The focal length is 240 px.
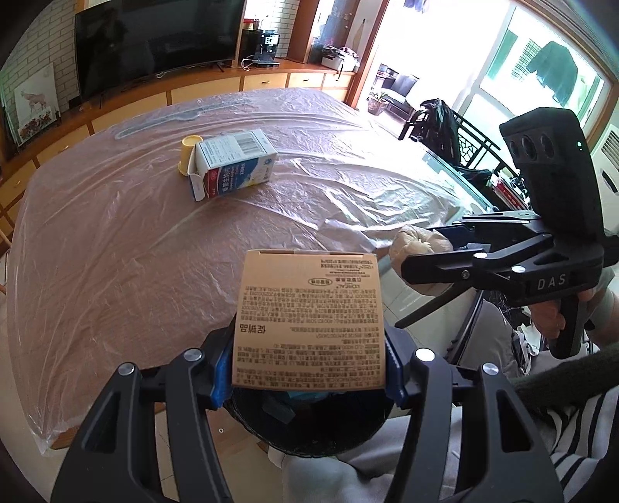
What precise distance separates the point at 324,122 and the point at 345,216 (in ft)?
0.78

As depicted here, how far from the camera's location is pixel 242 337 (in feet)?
0.26

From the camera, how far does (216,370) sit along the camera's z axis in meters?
0.07

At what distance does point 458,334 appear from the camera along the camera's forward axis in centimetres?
96.2

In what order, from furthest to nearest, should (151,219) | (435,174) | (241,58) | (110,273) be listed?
(241,58), (435,174), (151,219), (110,273)

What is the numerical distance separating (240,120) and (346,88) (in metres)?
2.52

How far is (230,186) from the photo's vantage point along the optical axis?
0.764 ft

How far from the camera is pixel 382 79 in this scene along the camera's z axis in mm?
2532

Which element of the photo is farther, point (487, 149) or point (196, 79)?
point (487, 149)

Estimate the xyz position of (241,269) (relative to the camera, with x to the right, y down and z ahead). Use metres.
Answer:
(-0.055, 0.013, 0.196)

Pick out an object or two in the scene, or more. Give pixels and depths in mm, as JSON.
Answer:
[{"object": "yellow cup", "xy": [186, 152], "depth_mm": 217}, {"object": "brown box", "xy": [310, 317], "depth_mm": 85}]

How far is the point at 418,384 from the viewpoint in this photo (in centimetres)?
6.3

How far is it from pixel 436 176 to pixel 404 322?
0.78m

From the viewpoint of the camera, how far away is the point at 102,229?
179 millimetres

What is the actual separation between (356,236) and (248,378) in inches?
7.57

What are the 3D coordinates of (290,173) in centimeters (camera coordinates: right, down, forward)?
(-1.9, -9.8, 27.7)

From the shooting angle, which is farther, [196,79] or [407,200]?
[196,79]

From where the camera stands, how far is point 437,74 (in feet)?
5.96
